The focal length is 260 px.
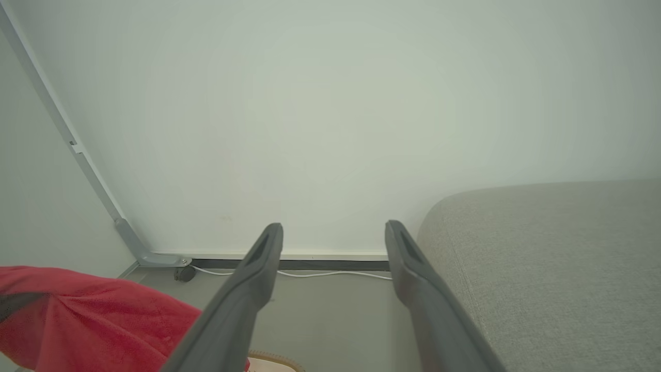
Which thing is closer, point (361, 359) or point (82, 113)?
point (361, 359)

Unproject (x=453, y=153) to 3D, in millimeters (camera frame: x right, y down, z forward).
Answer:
(286, -123, 597)

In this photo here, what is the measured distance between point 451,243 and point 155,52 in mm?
752

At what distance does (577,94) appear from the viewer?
19.21 inches

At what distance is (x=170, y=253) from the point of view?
0.94m

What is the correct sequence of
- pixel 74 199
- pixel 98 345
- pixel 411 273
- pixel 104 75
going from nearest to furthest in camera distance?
1. pixel 411 273
2. pixel 98 345
3. pixel 104 75
4. pixel 74 199

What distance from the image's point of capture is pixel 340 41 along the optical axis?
0.52 meters

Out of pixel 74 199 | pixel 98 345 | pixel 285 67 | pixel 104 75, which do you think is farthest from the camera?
pixel 74 199

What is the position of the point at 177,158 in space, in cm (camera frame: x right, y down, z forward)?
(-44.0, -13.6, 73.1)

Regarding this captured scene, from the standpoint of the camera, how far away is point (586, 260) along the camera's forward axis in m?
0.27

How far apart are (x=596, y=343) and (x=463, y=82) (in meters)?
0.48

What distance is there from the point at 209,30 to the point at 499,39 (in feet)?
1.93

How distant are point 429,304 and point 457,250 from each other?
327 millimetres

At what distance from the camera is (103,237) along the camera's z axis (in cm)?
81.1

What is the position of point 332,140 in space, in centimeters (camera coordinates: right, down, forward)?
(0.5, -16.0, 63.0)

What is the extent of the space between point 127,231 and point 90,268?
0.500ft

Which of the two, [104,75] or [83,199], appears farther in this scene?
[83,199]

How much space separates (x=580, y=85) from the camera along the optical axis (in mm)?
479

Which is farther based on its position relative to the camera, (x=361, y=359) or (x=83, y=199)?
(x=83, y=199)

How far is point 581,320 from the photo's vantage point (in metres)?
0.22

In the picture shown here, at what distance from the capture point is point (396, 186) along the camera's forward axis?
667 millimetres

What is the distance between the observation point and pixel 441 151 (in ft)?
1.96

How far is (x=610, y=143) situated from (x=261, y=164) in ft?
2.65
